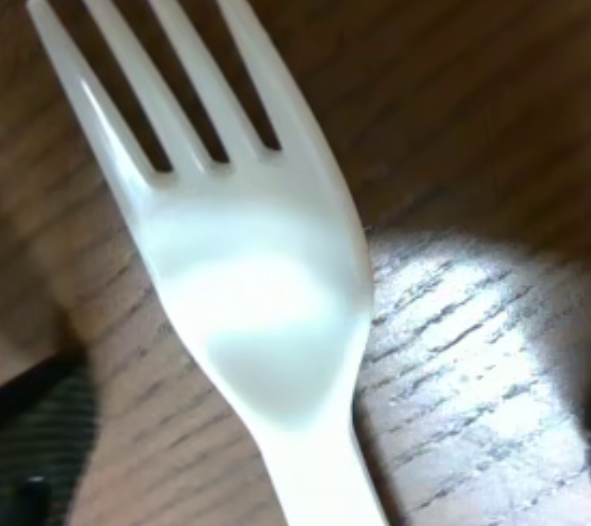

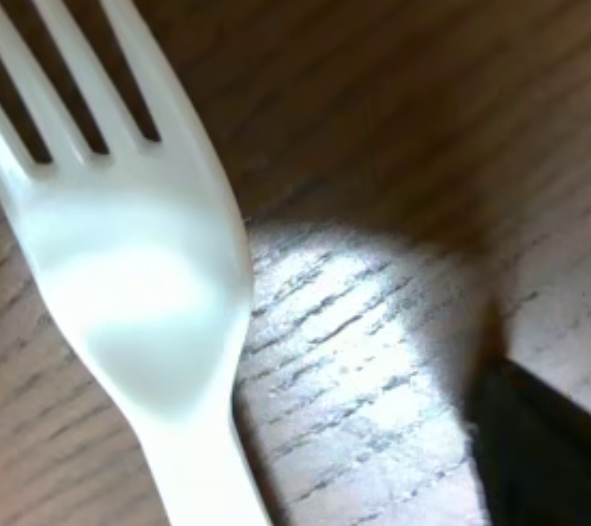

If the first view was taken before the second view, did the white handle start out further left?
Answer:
No
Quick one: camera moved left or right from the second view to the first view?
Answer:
Left
